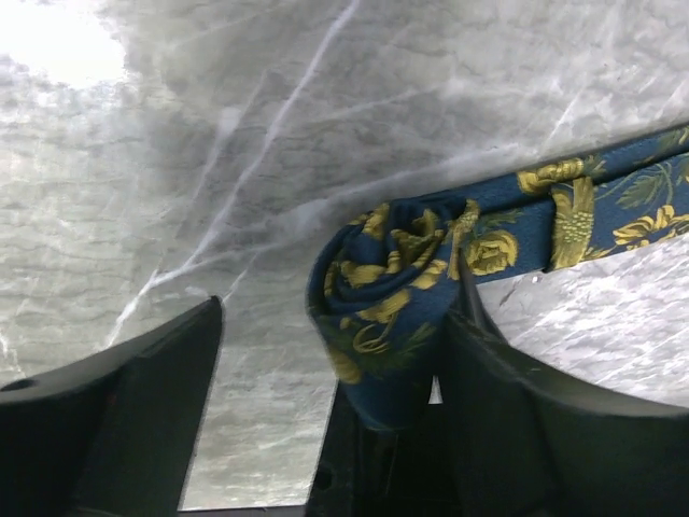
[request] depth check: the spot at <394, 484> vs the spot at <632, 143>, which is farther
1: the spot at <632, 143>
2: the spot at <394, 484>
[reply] 1: the spot at <632, 143>
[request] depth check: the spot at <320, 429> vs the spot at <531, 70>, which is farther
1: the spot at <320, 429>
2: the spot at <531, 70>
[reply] 1: the spot at <320, 429>
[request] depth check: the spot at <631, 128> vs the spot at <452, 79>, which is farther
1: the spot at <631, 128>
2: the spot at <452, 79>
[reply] 1: the spot at <631, 128>
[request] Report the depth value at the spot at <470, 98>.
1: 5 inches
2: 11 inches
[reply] 1: 5 inches
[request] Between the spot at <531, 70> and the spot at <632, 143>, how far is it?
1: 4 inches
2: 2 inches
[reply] 2: 2 inches
